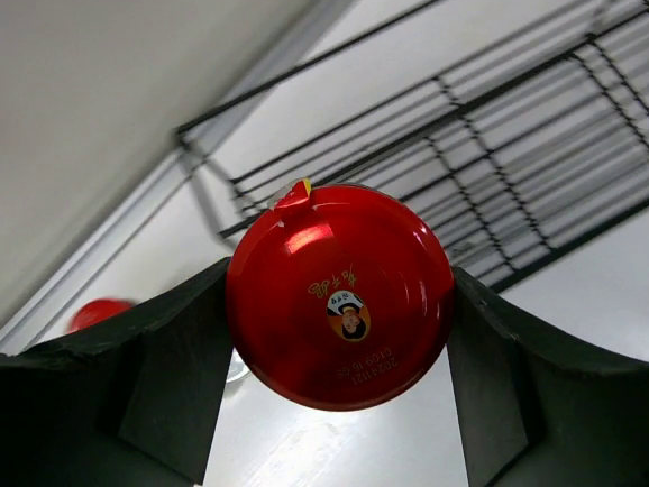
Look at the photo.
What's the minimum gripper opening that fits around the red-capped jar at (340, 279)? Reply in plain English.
The red-capped jar at (340, 279): about 0.064 meters.
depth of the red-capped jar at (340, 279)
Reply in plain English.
0.122 meters from the camera.
